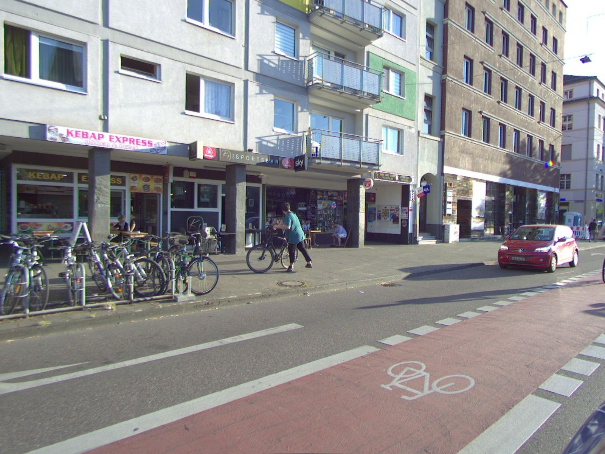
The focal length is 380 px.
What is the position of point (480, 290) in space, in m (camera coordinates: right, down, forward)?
(3.94, 1.36, 8.30)

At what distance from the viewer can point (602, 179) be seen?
44.0 meters

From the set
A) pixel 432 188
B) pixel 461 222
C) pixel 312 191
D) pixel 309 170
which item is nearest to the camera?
pixel 309 170

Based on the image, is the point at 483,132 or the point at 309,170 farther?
the point at 483,132

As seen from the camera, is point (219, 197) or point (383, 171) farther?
point (383, 171)

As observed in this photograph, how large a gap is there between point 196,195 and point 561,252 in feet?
42.4

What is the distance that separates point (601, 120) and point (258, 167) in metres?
46.9

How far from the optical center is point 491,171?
82.8 ft

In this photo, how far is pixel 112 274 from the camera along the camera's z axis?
670 cm

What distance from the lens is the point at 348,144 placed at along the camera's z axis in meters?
15.2

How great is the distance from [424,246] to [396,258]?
18.0ft

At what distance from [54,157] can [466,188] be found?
21.1 meters

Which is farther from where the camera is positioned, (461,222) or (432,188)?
(461,222)

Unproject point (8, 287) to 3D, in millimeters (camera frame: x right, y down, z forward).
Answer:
(-4243, 842, 5475)

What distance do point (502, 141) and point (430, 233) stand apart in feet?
35.9

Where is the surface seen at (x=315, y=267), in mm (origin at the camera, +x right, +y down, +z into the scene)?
(377, 1103, 10670)

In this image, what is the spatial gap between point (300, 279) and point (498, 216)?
23.9 m

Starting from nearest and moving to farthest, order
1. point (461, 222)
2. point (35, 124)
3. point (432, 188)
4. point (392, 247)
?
point (35, 124)
point (392, 247)
point (432, 188)
point (461, 222)

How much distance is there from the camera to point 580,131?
43276 mm

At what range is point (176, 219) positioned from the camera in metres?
14.3

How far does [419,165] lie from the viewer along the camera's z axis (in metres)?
20.1

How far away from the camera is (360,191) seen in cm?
1730

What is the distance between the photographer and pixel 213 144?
12.5 meters
